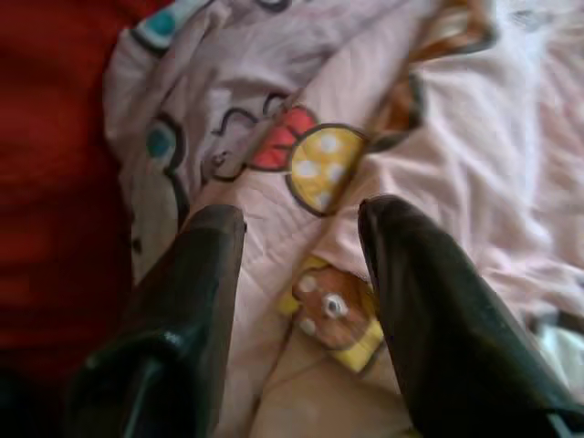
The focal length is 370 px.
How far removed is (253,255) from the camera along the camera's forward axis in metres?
0.226

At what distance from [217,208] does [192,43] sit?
0.277 metres

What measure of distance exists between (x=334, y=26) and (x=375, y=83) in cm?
9.8

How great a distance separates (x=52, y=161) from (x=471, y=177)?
36.7 cm

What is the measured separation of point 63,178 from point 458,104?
1.204 ft

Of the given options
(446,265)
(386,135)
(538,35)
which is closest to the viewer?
(446,265)

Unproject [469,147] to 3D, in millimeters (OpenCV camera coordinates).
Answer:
(119, -44, 237)

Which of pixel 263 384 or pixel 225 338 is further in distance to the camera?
pixel 263 384

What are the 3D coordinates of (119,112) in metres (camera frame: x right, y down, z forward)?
(-0.159, -0.097, 0.346)

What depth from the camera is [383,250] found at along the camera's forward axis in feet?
0.273

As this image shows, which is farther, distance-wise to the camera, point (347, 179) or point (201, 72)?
point (201, 72)

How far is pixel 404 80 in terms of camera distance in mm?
260

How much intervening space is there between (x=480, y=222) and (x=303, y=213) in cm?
11.3

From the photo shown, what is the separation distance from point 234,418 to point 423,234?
0.207 metres

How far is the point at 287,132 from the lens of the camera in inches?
9.93

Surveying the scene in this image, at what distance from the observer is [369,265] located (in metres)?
0.107

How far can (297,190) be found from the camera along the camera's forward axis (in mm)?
238

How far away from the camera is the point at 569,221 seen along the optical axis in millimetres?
260

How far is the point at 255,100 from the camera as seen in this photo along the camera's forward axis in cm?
31.2

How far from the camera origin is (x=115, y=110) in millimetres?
346

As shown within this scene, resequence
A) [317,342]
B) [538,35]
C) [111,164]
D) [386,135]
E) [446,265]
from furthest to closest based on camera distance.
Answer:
1. [111,164]
2. [538,35]
3. [386,135]
4. [317,342]
5. [446,265]

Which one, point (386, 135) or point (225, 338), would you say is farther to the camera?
point (386, 135)

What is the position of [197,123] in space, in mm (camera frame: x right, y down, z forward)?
(-78, -79, 314)
